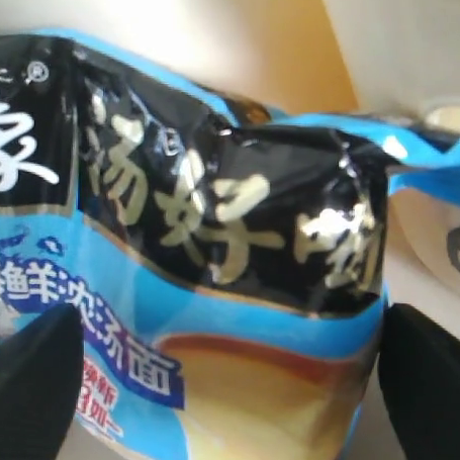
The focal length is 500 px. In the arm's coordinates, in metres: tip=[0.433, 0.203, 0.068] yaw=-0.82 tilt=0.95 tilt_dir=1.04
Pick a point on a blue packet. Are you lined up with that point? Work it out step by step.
Blue packet: at (197, 246)
Going straight down, the gripper lands at: (233, 336)
Gap right in the image ≈ 0.005 m (as if seen from straight overhead; perspective puts the point's pixel left of the landing spot)
Gap up in the image ≈ 0.008 m
Image right, in the arm's axes = (cos(yaw), sin(yaw)) = (cos(-0.82), sin(-0.82)) = (0.682, -0.731)
Image up, in the arm's axes = (-sin(yaw), cos(yaw)) = (0.731, 0.682)
Move = gap right × image right + gap up × image up = 0.005 × (0.682, -0.731) + 0.008 × (0.731, 0.682) = (0.009, 0.002) m
New position = tip + move = (0.433, 0.203) + (0.009, 0.002) = (0.442, 0.205) m
Length of the move = √(0.009² + 0.002²) = 0.009 m
Lined up (within 0.02 m)? 0.009 < 0.02, so yes
